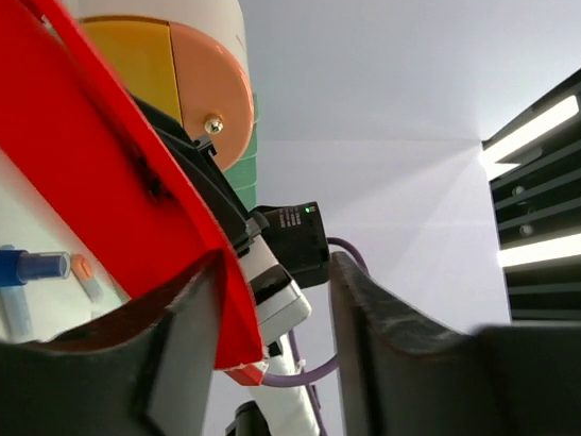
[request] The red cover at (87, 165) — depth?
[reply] It's roughly 13.5 cm from the lens.
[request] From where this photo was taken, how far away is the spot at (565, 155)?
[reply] 230.6 cm or so.
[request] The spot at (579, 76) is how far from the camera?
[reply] Around 217.0 cm.
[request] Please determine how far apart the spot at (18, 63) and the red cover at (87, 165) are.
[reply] Close to 3.6 cm.
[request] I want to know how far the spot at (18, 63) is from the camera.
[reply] The depth is 12.4 cm.
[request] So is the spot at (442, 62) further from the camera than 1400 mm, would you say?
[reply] No
